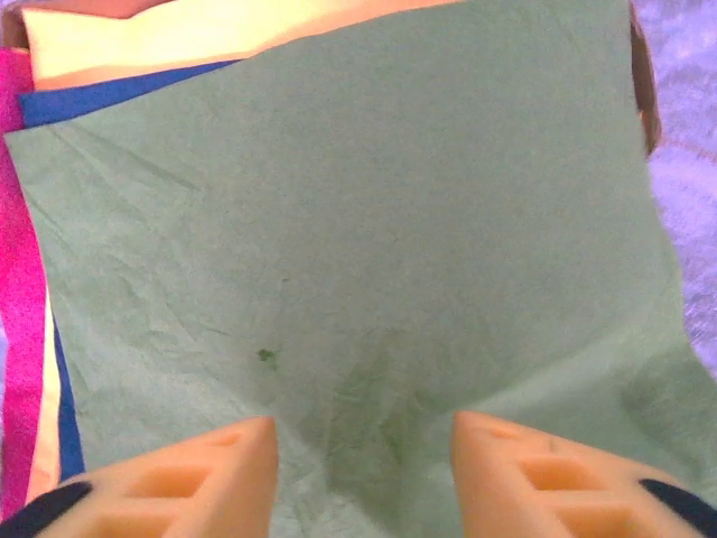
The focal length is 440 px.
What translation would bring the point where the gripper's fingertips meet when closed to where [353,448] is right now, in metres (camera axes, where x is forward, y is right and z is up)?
(0.039, -0.003, -0.019)

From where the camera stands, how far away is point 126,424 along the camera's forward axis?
13.9cm

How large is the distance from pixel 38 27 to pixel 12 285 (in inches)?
3.43

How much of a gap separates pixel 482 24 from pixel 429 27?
0.055 ft

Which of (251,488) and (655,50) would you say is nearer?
(251,488)

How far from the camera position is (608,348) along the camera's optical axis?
133 mm

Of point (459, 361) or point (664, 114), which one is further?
point (664, 114)

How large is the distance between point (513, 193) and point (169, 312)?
0.115 m

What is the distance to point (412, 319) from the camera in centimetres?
13.5

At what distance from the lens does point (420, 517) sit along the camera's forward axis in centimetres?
12.8

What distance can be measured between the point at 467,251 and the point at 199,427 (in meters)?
0.100

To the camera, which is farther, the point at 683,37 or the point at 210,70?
the point at 683,37

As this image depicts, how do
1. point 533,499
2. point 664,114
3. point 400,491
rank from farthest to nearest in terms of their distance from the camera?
point 664,114 → point 400,491 → point 533,499

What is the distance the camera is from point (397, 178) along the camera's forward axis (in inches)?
5.38

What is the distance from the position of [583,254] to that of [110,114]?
157 mm

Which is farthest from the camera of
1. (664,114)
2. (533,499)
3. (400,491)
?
(664,114)

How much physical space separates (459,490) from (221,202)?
105 millimetres

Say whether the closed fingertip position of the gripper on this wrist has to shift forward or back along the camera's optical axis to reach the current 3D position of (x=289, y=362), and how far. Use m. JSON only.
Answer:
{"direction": "forward", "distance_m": 0.042}

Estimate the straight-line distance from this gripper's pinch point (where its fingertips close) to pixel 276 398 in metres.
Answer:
0.050

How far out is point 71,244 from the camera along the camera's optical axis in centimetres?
14.2

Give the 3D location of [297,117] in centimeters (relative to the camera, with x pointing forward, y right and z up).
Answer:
(13.8, -2.0, 4.8)

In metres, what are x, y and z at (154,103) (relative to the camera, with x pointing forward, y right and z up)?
(0.140, -0.066, 0.053)

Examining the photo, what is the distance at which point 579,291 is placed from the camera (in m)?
0.134

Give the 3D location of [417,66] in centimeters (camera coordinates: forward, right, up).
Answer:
(13.8, 1.8, 6.4)

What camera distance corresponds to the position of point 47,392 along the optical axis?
147 mm

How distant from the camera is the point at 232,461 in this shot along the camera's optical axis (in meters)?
0.070

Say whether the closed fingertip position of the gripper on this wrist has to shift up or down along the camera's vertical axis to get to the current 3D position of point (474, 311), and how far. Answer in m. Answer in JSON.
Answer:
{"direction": "up", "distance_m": 0.023}
